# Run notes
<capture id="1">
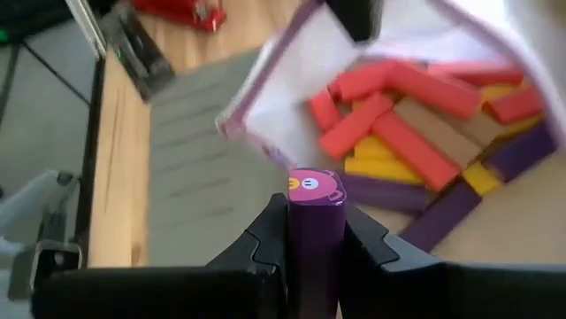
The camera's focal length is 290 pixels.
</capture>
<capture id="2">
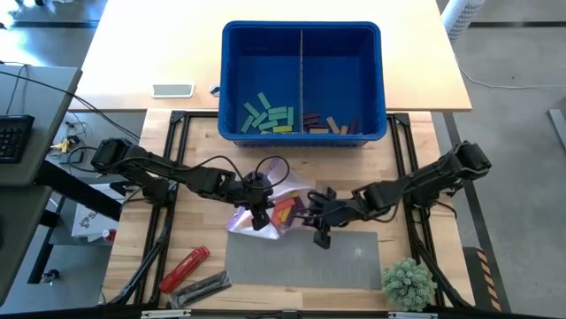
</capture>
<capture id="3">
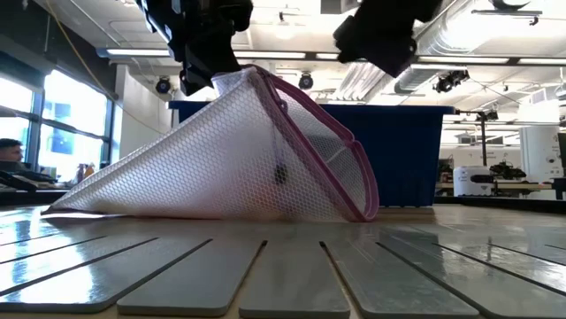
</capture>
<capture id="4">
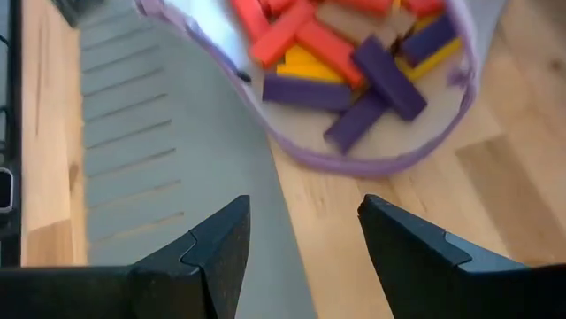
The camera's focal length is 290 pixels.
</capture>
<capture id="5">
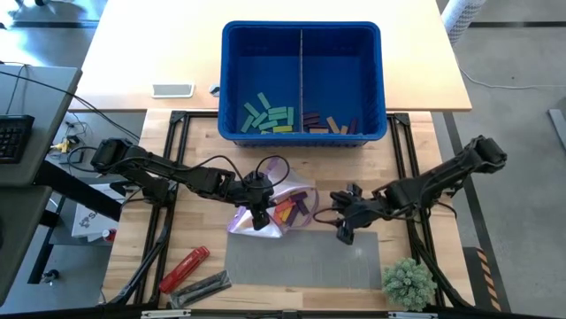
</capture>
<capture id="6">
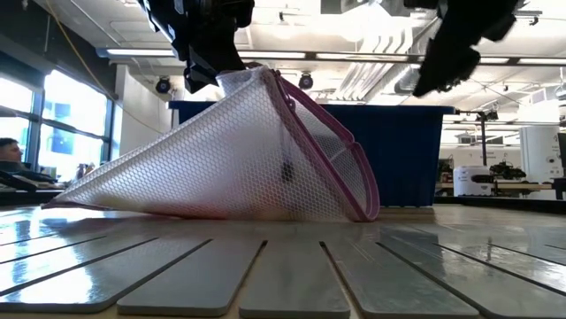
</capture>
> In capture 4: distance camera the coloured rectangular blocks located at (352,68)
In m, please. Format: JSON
{"estimate_m": 0.242}
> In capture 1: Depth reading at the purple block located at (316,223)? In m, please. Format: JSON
{"estimate_m": 0.075}
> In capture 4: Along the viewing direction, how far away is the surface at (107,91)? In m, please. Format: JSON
{"estimate_m": 0.309}
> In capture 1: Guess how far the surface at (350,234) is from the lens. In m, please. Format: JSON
{"estimate_m": 0.075}
